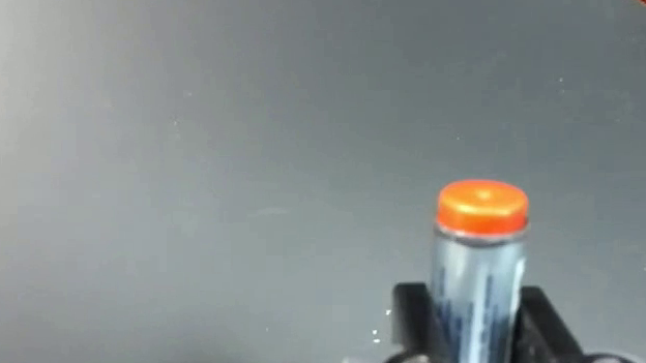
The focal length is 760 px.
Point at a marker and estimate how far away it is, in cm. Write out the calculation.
Position in the image: (477, 271)
Edges: (435, 305), (515, 313)
Apparent size = sqrt((515 - 435)**2 + (313 - 305)**2) = 80 px
Physical size ~ 1.7 cm
Distance from the camera = focal length * physical size / apparent size = 760 * 1.7 / 80 = 16.1 cm
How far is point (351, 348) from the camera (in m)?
0.31
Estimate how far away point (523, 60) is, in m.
0.36
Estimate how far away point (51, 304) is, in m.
0.30
